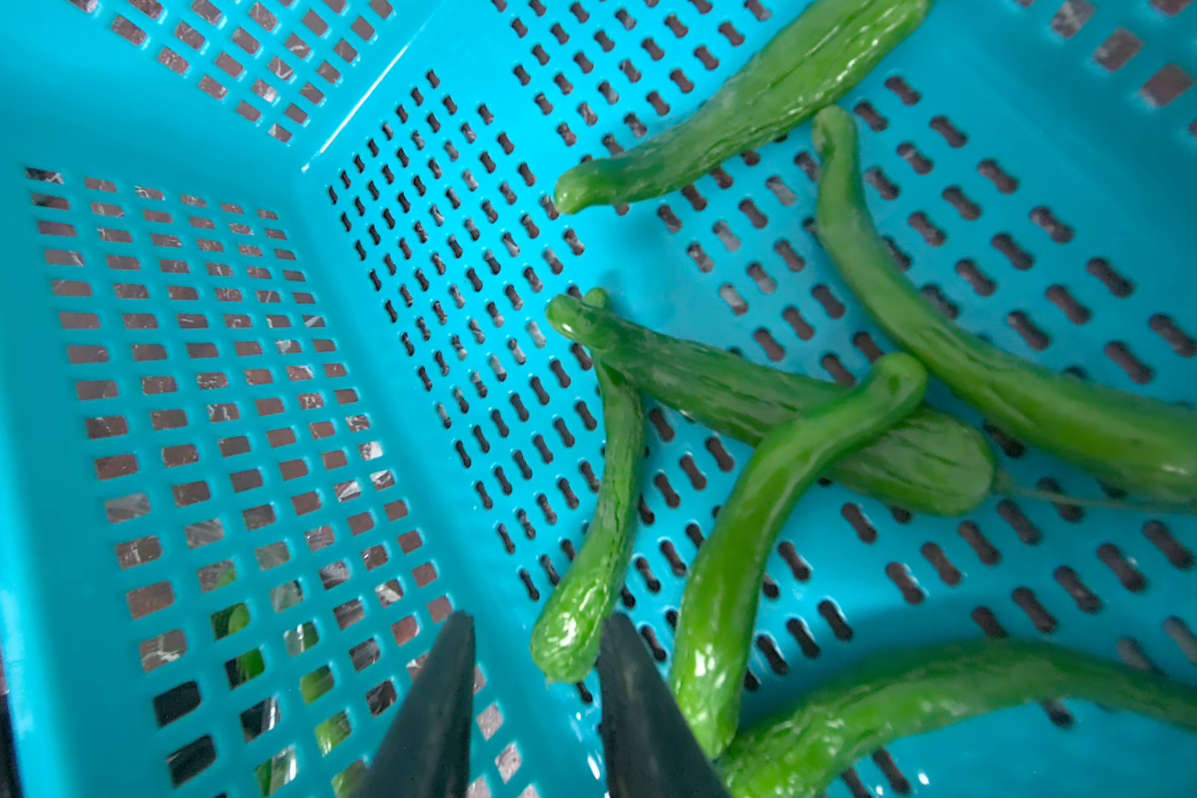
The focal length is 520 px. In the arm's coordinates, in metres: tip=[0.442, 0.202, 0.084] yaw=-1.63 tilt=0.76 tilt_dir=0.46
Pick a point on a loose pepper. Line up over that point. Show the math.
Loose pepper: at (597, 529)
Spot straight below the gripper: (611, 580)
Offset right in the image: about -0.003 m
Offset up in the image: about 0.012 m
Image right, in the arm's axes = (cos(yaw), sin(yaw)) = (cos(-1.63), sin(-1.63)) = (-0.059, -0.998)
Image up, in the arm's axes = (-sin(yaw), cos(yaw)) = (0.998, -0.059)
Move = offset right * image right + offset up * image up = -0.003 * (-0.059, -0.998) + 0.012 * (0.998, -0.059) = (0.012, 0.002) m
New position = tip + move = (0.442, 0.202) + (0.012, 0.002) = (0.454, 0.204) m
Length of the move = sqrt(0.012^2 + 0.002^2) = 0.012 m
Lined up before the move (within 0.02 m)? 0.012 < 0.02, so yes
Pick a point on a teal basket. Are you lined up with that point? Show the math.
Teal basket: at (145, 93)
Spot straight below the gripper: (611, 580)
Offset right in the image: about -0.153 m
Offset up in the image: about 0.147 m
Image right, in the arm's axes = (cos(yaw), sin(yaw)) = (cos(-1.63), sin(-1.63)) = (-0.059, -0.998)
Image up, in the arm's axes = (-sin(yaw), cos(yaw)) = (0.998, -0.059)
Move = offset right * image right + offset up * image up = -0.153 * (-0.059, -0.998) + 0.147 * (0.998, -0.059) = (0.156, 0.144) m
New position = tip + move = (0.442, 0.202) + (0.156, 0.144) = (0.598, 0.346) m
Length of the move = sqrt(0.156^2 + 0.144^2) = 0.212 m
Lined up (within 0.02 m)? 0.212 >= 0.02, so no
